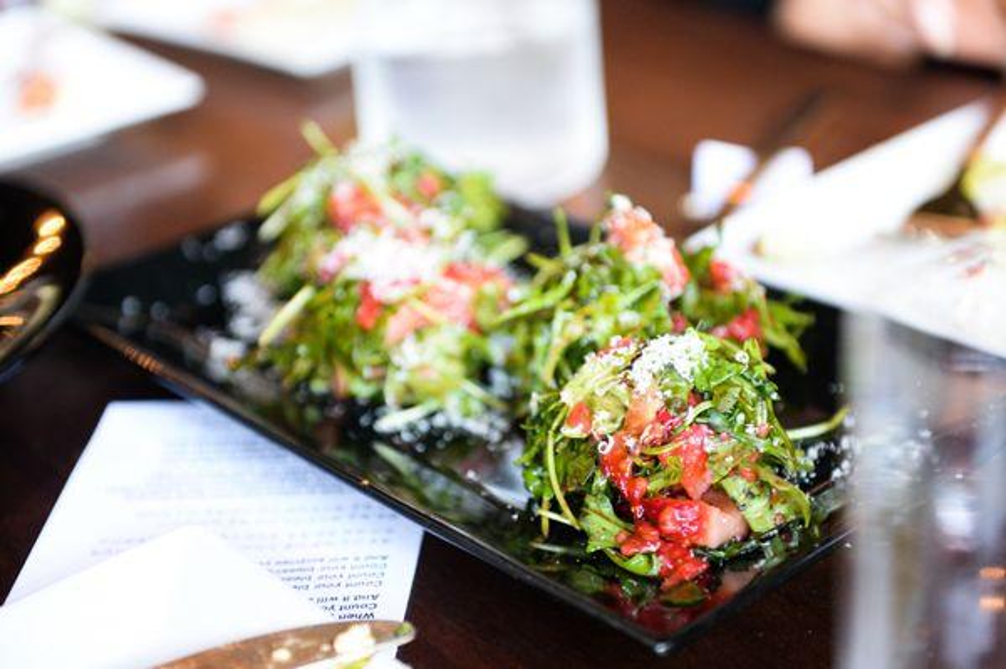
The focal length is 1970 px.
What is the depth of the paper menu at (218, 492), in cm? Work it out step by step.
Edge pixels: (49, 515), (424, 533)
Real size ≈ 6.9 cm
Size in pixels = √((424 - 49)² + (533 - 515)²) = 375 px
Depth = focal length · real size / size in pixels = 1970 · 6.9 / 375 = 36.2 cm
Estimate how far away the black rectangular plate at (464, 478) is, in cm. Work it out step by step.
Edge pixels: (81, 324), (841, 440)
Real size ≈ 14.4 cm
Size in pixels = √((841 - 81)² + (440 - 324)²) = 769 px
Depth = focal length · real size / size in pixels = 1970 · 14.4 / 769 = 36.9 cm
